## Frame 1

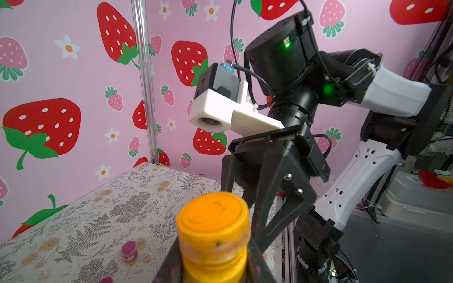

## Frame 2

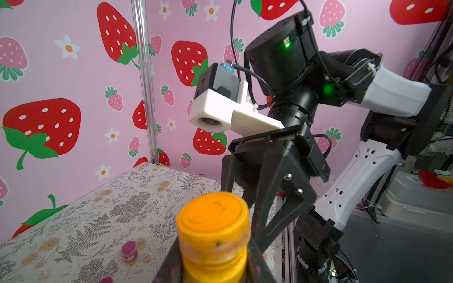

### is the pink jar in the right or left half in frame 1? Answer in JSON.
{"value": "left"}

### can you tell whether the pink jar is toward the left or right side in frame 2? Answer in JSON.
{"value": "left"}

